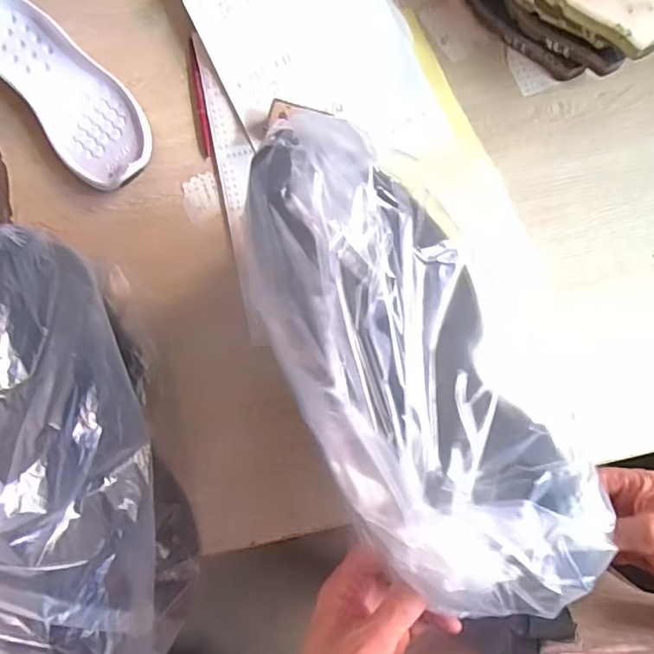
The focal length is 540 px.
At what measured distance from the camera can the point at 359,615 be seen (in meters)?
0.338

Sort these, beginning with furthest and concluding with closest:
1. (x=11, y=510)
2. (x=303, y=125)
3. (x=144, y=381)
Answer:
(x=144, y=381) → (x=303, y=125) → (x=11, y=510)

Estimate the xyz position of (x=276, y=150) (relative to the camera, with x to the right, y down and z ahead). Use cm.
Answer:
(-2.9, -10.2, 31.3)

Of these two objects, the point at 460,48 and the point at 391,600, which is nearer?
the point at 391,600

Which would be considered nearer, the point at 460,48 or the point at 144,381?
the point at 144,381

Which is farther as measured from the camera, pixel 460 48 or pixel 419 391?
pixel 460 48

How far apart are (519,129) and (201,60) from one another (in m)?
0.353

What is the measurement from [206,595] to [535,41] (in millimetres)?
1138

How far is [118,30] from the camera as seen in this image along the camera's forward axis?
0.609m

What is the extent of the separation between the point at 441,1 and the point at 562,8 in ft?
0.546

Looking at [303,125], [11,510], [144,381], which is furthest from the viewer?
[144,381]

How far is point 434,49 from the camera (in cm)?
60.0

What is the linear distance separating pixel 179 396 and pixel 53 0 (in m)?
0.467

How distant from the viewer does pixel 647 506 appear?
398 mm

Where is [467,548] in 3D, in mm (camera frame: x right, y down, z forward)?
(68, 107, 262)

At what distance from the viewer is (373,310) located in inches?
11.45

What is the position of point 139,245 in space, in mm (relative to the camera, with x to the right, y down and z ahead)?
(-195, -85, 567)

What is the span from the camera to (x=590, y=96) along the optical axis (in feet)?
1.938

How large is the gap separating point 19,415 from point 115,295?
0.183 meters

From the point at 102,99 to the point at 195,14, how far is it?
0.138 m

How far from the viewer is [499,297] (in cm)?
54.2

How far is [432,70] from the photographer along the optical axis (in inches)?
23.20

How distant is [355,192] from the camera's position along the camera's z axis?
0.977ft
